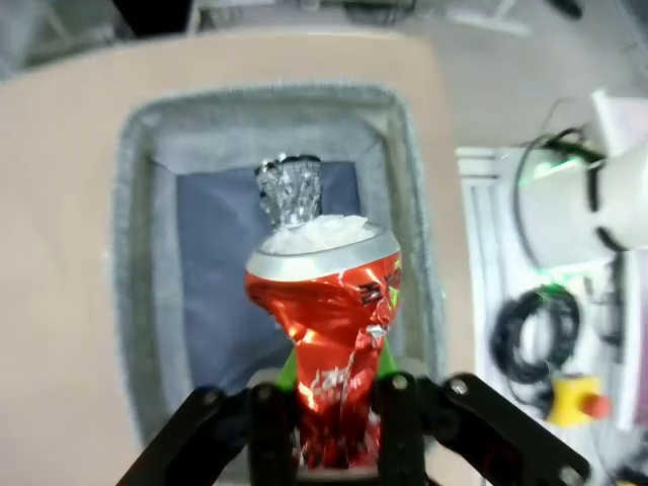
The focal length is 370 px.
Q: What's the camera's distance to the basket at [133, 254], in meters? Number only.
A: 0.247
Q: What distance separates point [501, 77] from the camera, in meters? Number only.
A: 1.366
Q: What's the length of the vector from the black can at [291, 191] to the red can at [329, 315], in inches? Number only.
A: 7.1
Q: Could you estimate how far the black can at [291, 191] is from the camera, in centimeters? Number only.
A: 27.2
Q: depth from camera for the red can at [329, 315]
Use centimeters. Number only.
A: 10.5
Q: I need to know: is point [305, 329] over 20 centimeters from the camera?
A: No.
